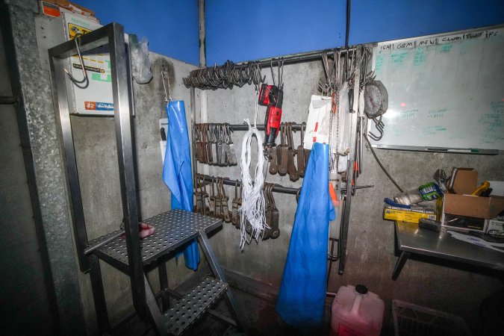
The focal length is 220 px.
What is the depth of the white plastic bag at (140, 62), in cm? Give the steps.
Edges: (135, 34), (140, 84)
True size ≈ 39.5 cm
Size in pixels = √((140 - 135)² + (84 - 34)²) = 50 px
Distance from the camera = focal length · true size / size in pixels = 220 · 39.5 / 50 = 173.8 cm
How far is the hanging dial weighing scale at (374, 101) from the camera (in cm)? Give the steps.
Edges: (375, 79), (375, 117)
True size ≈ 27.9 cm
Size in pixels = 117 - 79 = 38 px
Distance from the camera = focal length · true size / size in pixels = 220 · 27.9 / 38 = 161.5 cm
